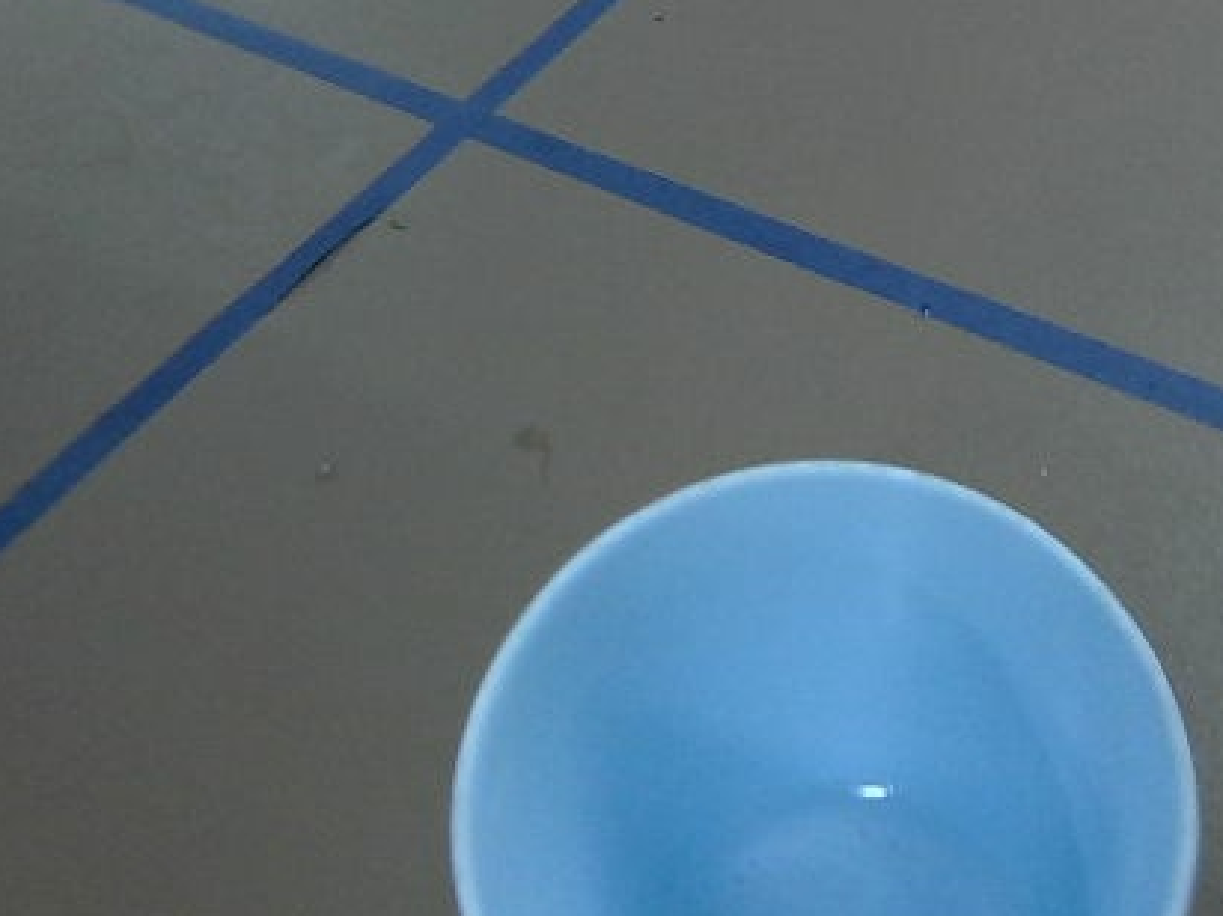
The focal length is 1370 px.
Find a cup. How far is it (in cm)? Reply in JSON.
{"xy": [825, 747], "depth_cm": 20.5}
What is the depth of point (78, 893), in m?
0.227
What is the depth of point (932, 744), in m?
0.198
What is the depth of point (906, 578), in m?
0.181
